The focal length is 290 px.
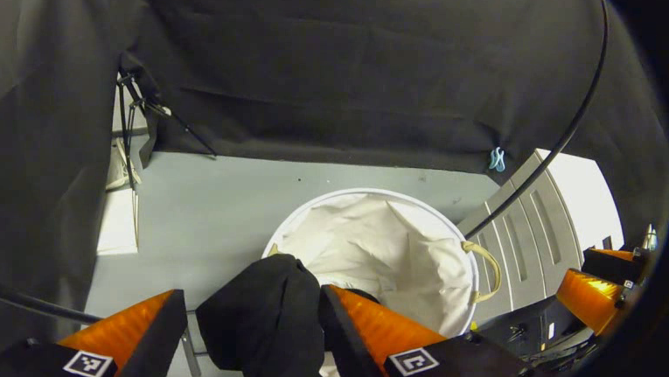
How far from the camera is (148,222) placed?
74.5cm

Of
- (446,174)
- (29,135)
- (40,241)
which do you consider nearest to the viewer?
(29,135)

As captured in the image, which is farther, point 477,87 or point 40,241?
point 477,87

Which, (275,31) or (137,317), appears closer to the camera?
(137,317)

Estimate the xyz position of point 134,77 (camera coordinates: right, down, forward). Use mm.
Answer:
(-538, -360, 574)

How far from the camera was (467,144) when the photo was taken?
111.3 centimetres

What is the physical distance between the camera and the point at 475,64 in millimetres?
767

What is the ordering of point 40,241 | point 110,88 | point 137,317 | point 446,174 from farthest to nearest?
point 446,174 → point 110,88 → point 40,241 → point 137,317

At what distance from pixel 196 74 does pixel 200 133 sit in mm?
235

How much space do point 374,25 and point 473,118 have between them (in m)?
0.581

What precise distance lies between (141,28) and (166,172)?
1.844 ft

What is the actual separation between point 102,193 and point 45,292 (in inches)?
16.98

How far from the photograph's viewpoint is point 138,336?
0.078 metres

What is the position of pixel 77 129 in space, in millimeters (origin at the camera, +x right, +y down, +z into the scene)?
(-666, -178, 491)

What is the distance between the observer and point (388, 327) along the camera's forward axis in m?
0.109

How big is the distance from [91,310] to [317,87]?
1088mm

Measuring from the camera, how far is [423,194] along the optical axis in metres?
1.111

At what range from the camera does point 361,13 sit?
61.2 cm

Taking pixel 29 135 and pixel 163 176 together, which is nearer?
pixel 29 135

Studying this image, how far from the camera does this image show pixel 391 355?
0.277 ft

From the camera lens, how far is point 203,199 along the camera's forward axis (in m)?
0.838

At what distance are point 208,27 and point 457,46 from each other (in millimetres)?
735

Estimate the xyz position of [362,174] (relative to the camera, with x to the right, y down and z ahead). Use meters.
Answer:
(0.108, -0.058, 1.062)
